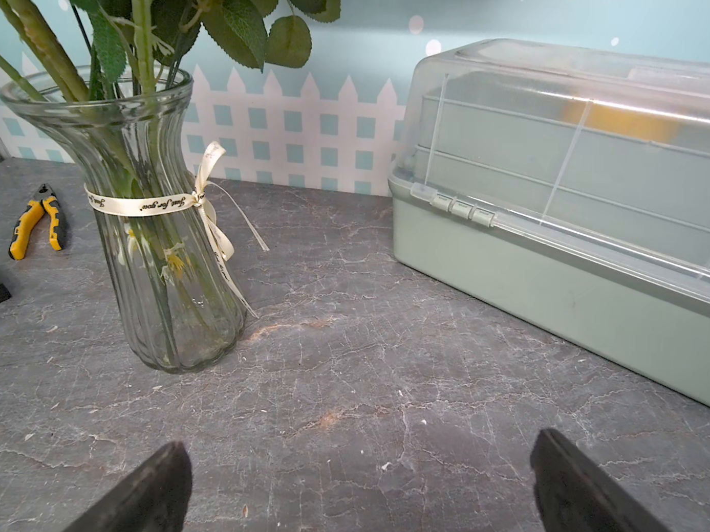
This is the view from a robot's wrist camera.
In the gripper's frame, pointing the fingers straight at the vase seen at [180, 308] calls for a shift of 14.8 cm left and 6.5 cm down.
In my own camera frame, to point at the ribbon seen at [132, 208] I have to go up.
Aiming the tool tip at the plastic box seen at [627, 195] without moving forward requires 20.6 cm right and 1.9 cm up.
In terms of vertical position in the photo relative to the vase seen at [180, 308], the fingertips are further down.
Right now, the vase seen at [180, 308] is 24.2 cm from the gripper tips.
